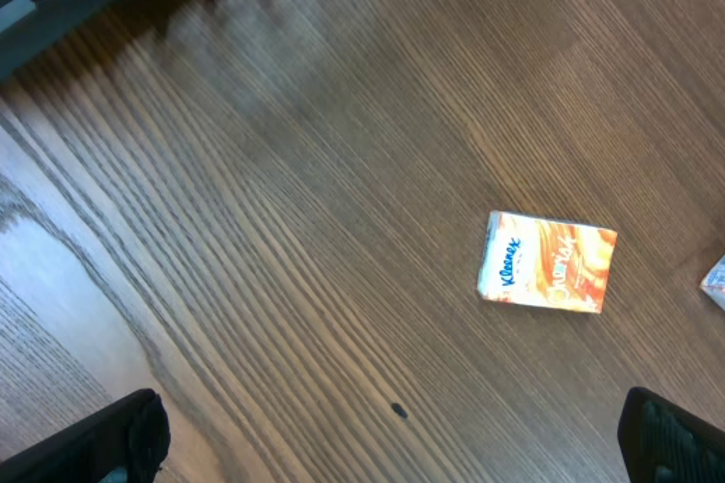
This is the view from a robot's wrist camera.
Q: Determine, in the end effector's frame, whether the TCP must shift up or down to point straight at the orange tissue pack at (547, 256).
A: down
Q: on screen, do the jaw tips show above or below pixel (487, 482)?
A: above
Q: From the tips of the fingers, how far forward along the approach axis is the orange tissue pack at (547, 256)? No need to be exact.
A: 0.17 metres
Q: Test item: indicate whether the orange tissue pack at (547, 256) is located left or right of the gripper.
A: right
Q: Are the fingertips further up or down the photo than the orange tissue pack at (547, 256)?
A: down
